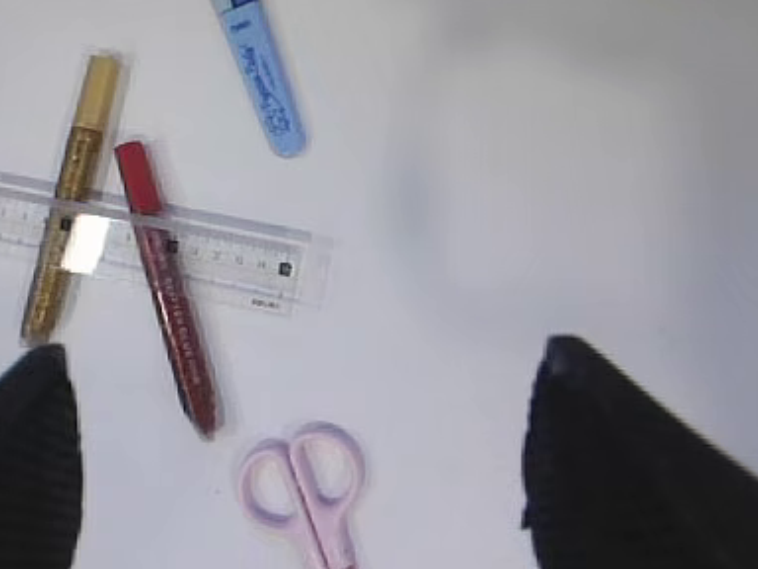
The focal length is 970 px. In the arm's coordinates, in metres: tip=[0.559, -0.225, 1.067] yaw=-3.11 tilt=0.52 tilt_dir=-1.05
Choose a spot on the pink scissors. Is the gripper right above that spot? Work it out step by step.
Pink scissors: pixel (322, 526)
Going straight down, the gripper lands at: (461, 241)
Offset right in the image ≈ -0.057 m
Offset up in the image ≈ -0.113 m
Image right, in the arm's axes = (cos(yaw), sin(yaw)) = (cos(-3.11), sin(-3.11)) = (-1.000, -0.032)
Image up, in the arm's axes = (-sin(yaw), cos(yaw)) = (0.032, -1.000)
Move = offset right × image right + offset up × image up = -0.057 × (-1.000, -0.032) + (-0.113) × (0.032, -1.000) = (0.053, 0.115) m
Target = tip + move = (0.559, -0.225) + (0.053, 0.115) = (0.612, -0.110) m
Distance to move = √(0.053² + 0.115²) = 0.127 m
Lined up (within 0.02 m)? 0.127 ≥ 0.02, so no
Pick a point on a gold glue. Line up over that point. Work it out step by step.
Gold glue: pixel (70, 192)
Going straight down, the gripper lands at: (461, 241)
Offset right in the image ≈ -0.168 m
Offset up in the image ≈ 0.021 m
Image right, in the arm's axes = (cos(yaw), sin(yaw)) = (cos(-3.11), sin(-3.11)) = (-1.000, -0.032)
Image up, in the arm's axes = (-sin(yaw), cos(yaw)) = (0.032, -1.000)
Move = offset right × image right + offset up × image up = -0.168 × (-1.000, -0.032) + 0.021 × (0.032, -1.000) = (0.169, -0.016) m
Target = tip + move = (0.559, -0.225) + (0.169, -0.016) = (0.728, -0.241) m
Distance to move = √(0.169² + (-0.016)²) = 0.170 m
Lined up to begin with (within 0.02 m)? 0.170 ≥ 0.02, so no
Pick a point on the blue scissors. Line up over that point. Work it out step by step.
Blue scissors: pixel (245, 14)
Going straight down, the gripper lands at: (461, 241)
Offset right in the image ≈ -0.090 m
Offset up in the image ≈ 0.096 m
Image right, in the arm's axes = (cos(yaw), sin(yaw)) = (cos(-3.11), sin(-3.11)) = (-1.000, -0.032)
Image up, in the arm's axes = (-sin(yaw), cos(yaw)) = (0.032, -1.000)
Move = offset right × image right + offset up × image up = -0.090 × (-1.000, -0.032) + 0.096 × (0.032, -1.000) = (0.093, -0.093) m
Target = tip + move = (0.559, -0.225) + (0.093, -0.093) = (0.652, -0.318) m
Distance to move = √(0.093² + (-0.093)²) = 0.132 m
Lined up to begin with (within 0.02 m)? 0.132 ≥ 0.02, so no
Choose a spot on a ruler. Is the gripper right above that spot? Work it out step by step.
Ruler: pixel (135, 238)
Going straight down, the gripper lands at: (461, 241)
Offset right in the image ≈ -0.138 m
Offset up in the image ≈ 0.001 m
Image right, in the arm's axes = (cos(yaw), sin(yaw)) = (cos(-3.11), sin(-3.11)) = (-1.000, -0.032)
Image up, in the arm's axes = (-sin(yaw), cos(yaw)) = (0.032, -1.000)
Move = offset right × image right + offset up × image up = -0.138 × (-1.000, -0.032) + 0.001 × (0.032, -1.000) = (0.138, 0.003) m
Target = tip + move = (0.559, -0.225) + (0.138, 0.003) = (0.697, -0.222) m
Distance to move = √(0.138² + 0.003²) = 0.138 m
Lined up (within 0.02 m)? 0.138 ≥ 0.02, so no
